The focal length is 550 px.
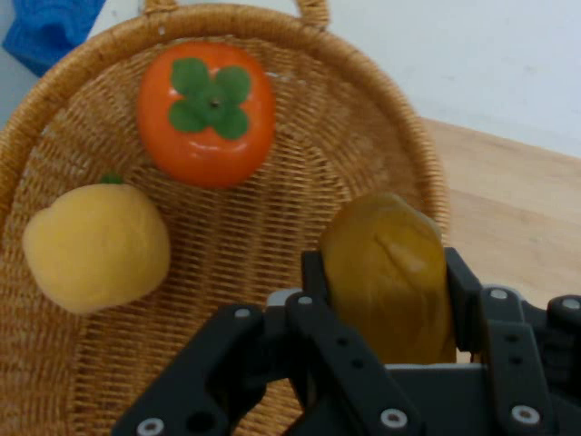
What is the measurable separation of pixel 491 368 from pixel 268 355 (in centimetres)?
5.6

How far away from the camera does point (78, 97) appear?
14.07 inches

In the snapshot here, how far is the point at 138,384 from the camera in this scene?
352 mm

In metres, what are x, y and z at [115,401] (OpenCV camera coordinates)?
(-0.111, 0.117, 0.351)

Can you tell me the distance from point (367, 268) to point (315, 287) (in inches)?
0.68

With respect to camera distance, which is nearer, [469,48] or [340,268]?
[340,268]

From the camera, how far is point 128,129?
15.08 inches

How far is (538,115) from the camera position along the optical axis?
1.311 ft

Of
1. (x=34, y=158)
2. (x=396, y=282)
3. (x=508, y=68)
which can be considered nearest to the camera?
(x=396, y=282)

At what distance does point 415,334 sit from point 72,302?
0.216 metres

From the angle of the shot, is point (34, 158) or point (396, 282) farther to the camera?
point (34, 158)

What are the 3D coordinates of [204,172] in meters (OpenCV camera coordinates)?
(-0.052, -0.027, 0.328)

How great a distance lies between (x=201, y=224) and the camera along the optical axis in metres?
0.376

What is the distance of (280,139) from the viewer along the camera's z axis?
0.386 metres

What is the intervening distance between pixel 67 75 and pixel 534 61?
0.325 meters

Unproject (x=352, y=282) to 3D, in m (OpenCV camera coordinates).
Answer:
(0.019, 0.020, 0.171)

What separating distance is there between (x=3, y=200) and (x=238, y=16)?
0.596 ft

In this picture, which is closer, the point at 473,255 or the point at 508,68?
the point at 473,255

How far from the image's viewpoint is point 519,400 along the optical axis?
0.098 m

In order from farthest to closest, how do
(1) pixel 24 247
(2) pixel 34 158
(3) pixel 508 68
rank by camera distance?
(3) pixel 508 68
(2) pixel 34 158
(1) pixel 24 247

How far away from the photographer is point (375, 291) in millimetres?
167

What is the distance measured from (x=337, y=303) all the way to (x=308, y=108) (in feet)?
0.745

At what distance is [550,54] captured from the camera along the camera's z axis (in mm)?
409
